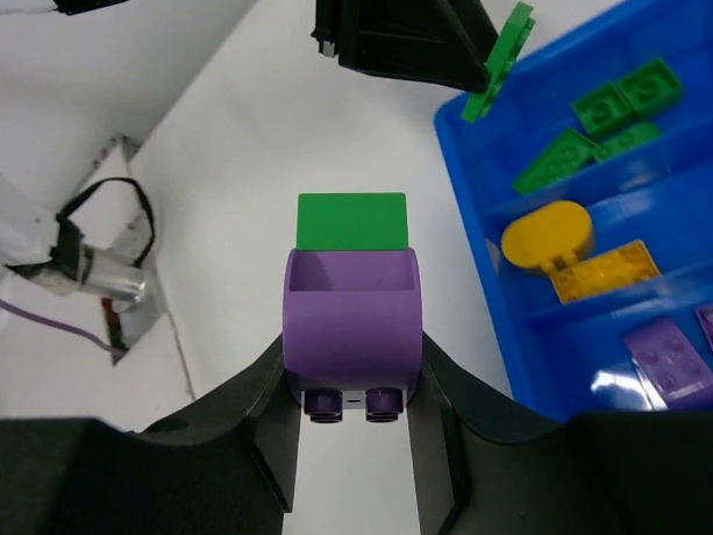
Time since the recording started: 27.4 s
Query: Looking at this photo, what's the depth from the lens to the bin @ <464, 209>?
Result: 319 mm
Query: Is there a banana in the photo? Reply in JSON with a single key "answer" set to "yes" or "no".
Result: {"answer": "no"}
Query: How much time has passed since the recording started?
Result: 27.4 seconds have passed since the recording started.
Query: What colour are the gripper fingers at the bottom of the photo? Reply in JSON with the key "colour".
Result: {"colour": "black"}
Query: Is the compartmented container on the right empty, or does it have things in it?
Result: It has several toy bricks in it.
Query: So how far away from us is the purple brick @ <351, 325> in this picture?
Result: 105 mm
